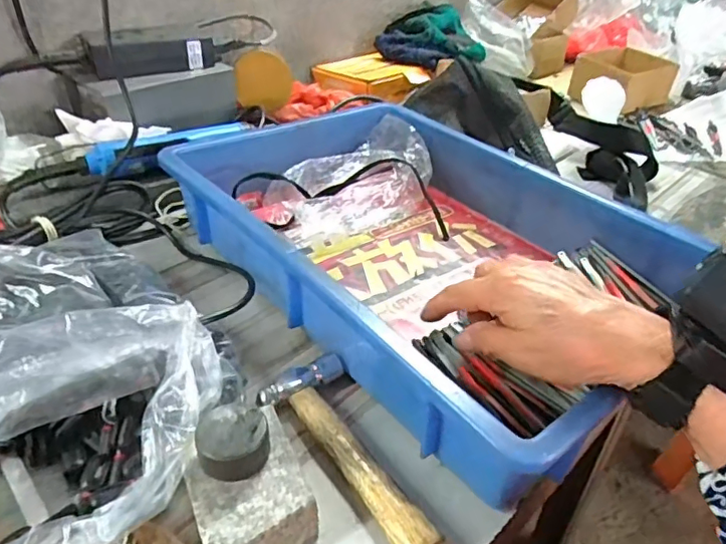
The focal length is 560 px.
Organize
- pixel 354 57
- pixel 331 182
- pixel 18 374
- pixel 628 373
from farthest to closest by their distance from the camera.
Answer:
1. pixel 354 57
2. pixel 331 182
3. pixel 18 374
4. pixel 628 373

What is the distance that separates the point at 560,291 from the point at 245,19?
0.62 meters

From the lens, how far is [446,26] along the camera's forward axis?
0.88 metres

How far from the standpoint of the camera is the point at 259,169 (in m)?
0.58

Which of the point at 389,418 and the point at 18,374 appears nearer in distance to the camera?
the point at 18,374

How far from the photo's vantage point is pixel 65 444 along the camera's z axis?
340 mm

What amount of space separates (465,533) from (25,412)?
0.26 meters

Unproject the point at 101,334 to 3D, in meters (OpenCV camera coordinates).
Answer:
(-0.147, 0.035, 0.324)

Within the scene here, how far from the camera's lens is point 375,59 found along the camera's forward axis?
887 millimetres

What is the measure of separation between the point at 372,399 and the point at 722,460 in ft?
0.68

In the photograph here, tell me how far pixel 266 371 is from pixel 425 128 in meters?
0.35

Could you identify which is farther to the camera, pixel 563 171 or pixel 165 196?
pixel 563 171

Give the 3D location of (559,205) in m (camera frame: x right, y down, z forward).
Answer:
(0.186, -0.063, 0.518)

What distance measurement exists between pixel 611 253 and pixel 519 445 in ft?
0.92

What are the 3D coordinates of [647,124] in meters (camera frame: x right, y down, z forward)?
(0.428, -0.222, 0.820)

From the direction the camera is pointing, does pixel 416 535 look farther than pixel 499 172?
No

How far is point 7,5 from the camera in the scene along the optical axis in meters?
0.57

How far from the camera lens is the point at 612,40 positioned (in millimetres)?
1226

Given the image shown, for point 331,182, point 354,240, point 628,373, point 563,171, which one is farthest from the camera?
point 563,171

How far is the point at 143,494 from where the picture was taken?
29.5 cm

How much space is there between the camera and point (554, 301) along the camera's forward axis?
0.949 feet

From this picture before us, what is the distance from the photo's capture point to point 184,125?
26.31 inches

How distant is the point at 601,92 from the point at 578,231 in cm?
25.8
